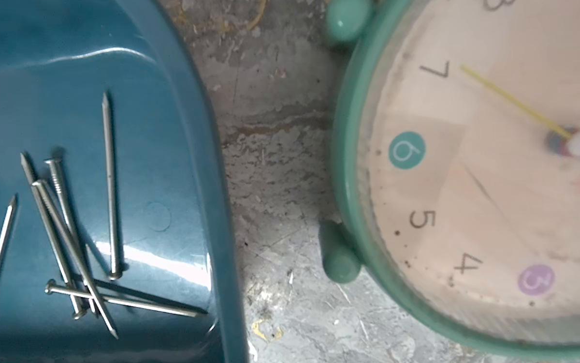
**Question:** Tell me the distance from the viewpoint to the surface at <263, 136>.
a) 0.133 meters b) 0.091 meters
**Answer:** a

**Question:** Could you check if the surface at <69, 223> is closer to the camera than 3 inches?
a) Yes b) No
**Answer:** b

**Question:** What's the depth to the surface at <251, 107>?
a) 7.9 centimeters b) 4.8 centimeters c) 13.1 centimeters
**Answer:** c

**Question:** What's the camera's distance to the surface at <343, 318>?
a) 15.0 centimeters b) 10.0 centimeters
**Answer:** a

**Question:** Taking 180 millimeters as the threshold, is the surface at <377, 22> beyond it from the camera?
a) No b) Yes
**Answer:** a

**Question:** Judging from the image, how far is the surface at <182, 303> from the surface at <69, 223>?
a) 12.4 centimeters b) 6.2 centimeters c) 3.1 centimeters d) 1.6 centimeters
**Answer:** b

